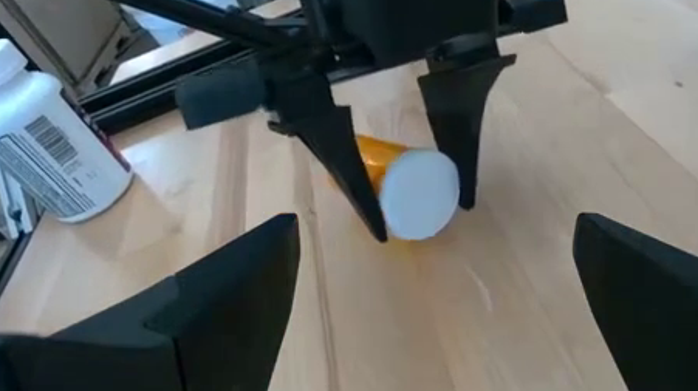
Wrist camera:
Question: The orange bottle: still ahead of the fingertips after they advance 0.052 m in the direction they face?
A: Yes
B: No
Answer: A

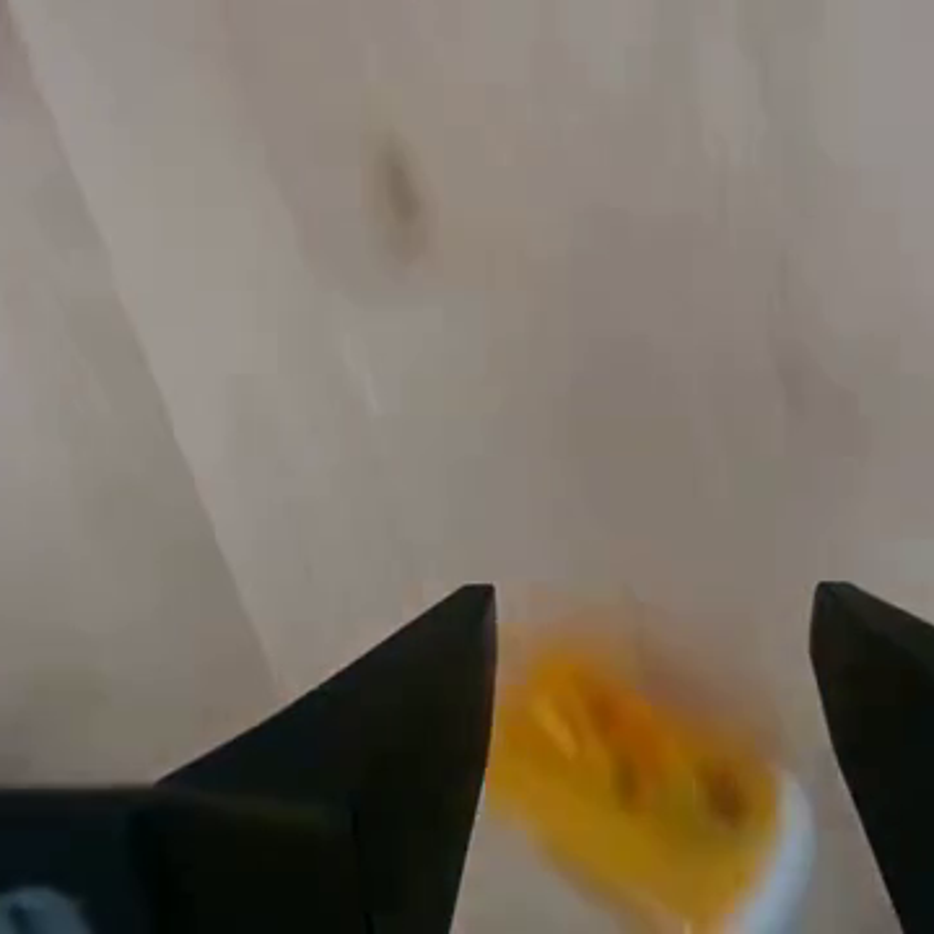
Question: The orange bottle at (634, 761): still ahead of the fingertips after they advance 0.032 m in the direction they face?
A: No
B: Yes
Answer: B

